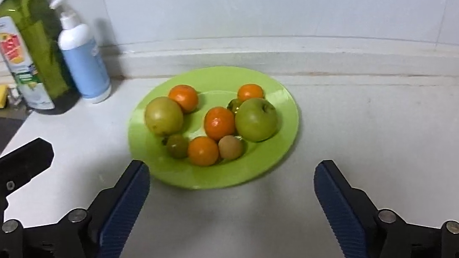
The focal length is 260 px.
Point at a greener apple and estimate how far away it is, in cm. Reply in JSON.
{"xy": [257, 116], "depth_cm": 27.9}
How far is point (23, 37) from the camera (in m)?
0.291
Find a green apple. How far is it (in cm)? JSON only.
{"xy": [164, 117], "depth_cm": 29.7}
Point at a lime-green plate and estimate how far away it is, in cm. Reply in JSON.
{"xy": [217, 85], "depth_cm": 39.0}
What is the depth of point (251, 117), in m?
0.281
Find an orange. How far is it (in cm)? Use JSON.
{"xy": [203, 150], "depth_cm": 26.7}
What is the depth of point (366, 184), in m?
0.243
